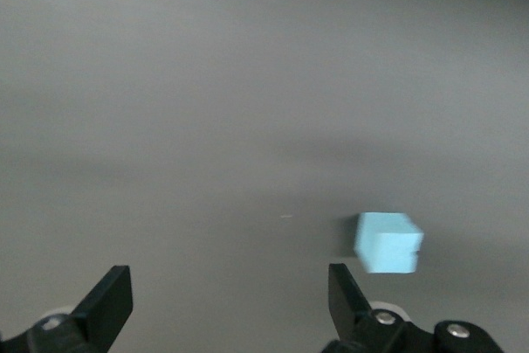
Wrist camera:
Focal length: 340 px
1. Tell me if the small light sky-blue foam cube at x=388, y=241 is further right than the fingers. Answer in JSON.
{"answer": true}
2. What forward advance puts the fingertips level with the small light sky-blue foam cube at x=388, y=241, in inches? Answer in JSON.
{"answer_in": 10.6}
